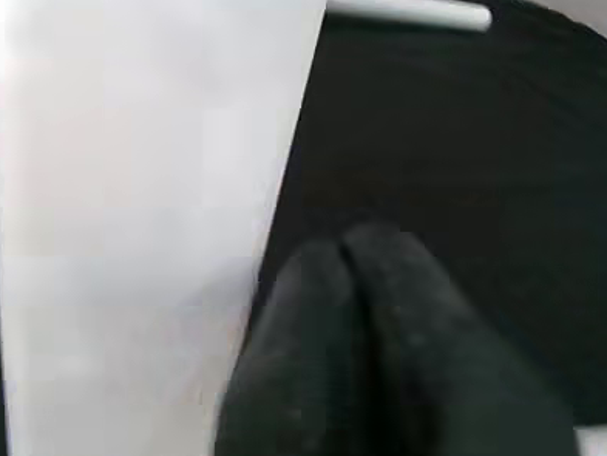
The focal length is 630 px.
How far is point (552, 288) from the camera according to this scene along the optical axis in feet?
1.134

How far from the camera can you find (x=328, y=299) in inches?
2.94

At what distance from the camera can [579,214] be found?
416mm

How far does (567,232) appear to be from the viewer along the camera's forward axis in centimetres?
39.4

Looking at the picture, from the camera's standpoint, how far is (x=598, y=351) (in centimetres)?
31.0
